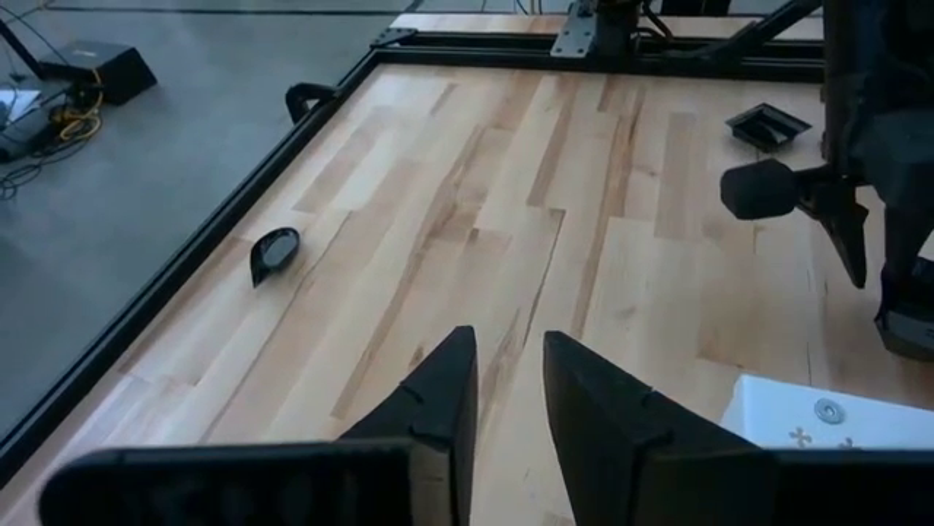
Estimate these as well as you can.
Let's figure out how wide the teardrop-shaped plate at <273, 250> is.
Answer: From the image, the width of the teardrop-shaped plate at <273, 250> is estimated at 5.6 cm.
